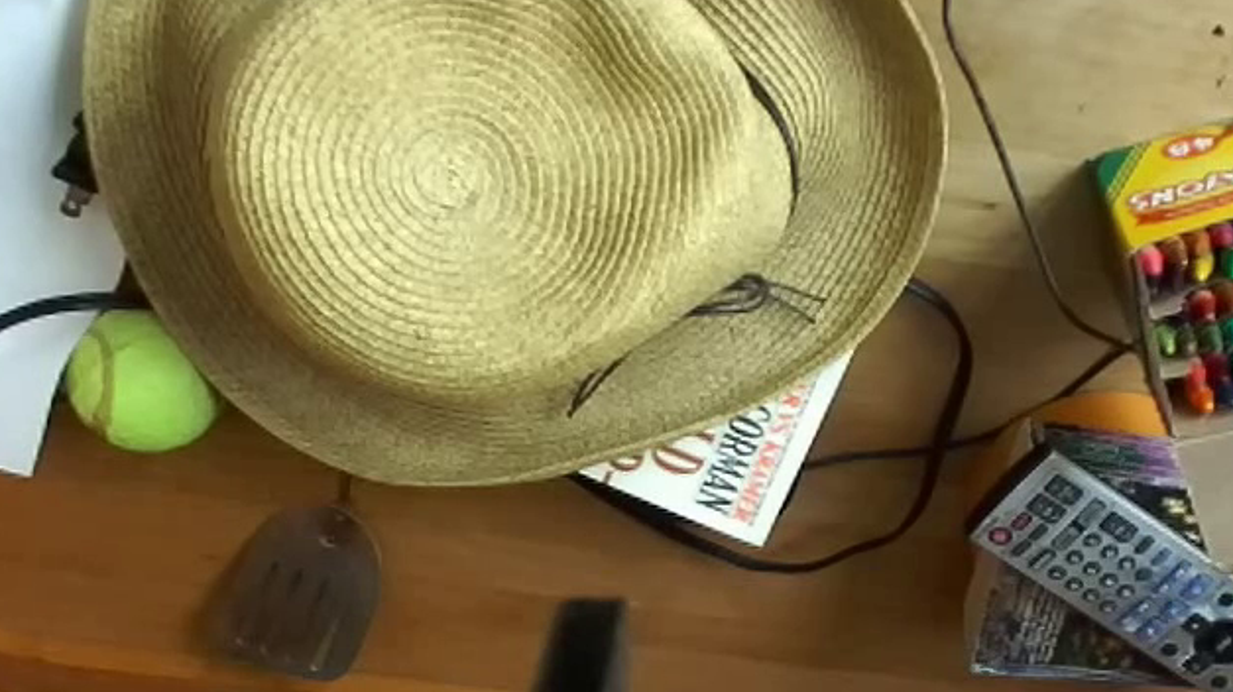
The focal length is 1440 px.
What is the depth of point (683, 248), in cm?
46.9
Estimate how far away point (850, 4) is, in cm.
52.8
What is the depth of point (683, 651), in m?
0.729
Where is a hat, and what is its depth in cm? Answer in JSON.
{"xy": [514, 95], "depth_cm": 47.7}
